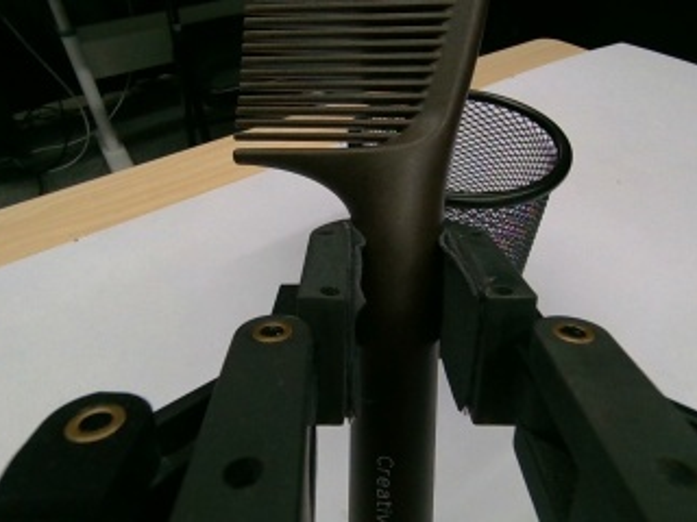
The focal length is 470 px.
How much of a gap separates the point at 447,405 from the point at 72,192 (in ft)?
1.052

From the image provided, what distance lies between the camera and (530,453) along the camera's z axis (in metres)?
0.073

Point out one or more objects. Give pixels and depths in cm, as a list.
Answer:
- comb (397, 218): 9.7 cm

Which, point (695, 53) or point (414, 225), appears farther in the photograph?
point (695, 53)

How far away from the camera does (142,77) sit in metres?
1.832

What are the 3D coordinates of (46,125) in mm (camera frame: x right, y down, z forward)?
(-1066, -482, 1696)

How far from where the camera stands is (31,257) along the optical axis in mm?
286

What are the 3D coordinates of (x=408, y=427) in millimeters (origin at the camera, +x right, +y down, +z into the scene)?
(13, 35, 100)

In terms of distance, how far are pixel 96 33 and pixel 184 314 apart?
4.720ft

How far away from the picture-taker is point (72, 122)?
170.9cm

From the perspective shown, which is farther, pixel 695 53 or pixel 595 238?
pixel 695 53

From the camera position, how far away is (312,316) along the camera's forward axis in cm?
7.8

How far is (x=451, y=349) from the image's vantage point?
9.2 cm

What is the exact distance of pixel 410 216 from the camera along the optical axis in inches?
3.83

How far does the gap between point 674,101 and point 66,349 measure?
0.525 metres

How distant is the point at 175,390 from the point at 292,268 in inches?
3.63

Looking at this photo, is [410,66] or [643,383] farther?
[410,66]

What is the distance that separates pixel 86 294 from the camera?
0.263 metres
